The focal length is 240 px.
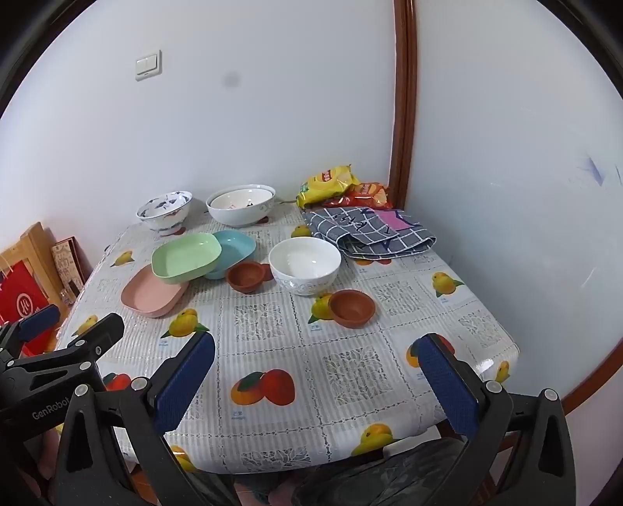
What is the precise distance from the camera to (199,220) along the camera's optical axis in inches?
25.60

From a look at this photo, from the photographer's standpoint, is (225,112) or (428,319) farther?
(225,112)

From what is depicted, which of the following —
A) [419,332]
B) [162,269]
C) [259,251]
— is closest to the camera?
[419,332]

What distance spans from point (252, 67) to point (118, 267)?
65.7 cm

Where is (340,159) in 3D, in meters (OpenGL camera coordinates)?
(0.079, 0.349, -0.734)

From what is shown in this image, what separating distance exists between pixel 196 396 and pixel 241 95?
729 millimetres

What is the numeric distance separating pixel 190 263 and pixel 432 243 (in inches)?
19.90

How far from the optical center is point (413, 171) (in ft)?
2.375

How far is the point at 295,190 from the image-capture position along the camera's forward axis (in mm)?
756

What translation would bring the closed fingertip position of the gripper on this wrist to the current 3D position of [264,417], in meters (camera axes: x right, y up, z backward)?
(-0.062, -0.144, -0.110)

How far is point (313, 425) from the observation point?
0.235m

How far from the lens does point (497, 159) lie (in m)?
0.389

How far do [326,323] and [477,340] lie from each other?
0.257 m

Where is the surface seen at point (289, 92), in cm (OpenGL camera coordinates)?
(-8.1, 51.0, -57.3)

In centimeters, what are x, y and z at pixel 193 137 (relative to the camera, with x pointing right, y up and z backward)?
(-36.8, 38.1, -57.5)

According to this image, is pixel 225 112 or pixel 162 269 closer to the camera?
pixel 162 269

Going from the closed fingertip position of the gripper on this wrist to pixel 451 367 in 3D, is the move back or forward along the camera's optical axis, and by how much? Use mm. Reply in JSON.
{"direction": "back", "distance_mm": 50}

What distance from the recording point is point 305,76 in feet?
1.811

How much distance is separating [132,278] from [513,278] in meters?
0.824

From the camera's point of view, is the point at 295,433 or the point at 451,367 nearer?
the point at 451,367

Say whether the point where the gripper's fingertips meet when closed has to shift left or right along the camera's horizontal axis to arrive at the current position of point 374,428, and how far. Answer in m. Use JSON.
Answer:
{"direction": "right", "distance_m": 0.068}

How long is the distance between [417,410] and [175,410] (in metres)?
0.287

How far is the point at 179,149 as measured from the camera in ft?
1.904

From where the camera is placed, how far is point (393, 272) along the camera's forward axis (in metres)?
0.465

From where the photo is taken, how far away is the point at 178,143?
0.569m

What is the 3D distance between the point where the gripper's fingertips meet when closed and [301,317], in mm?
248

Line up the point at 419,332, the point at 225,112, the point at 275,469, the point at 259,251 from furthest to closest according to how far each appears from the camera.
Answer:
the point at 225,112 > the point at 259,251 > the point at 419,332 > the point at 275,469
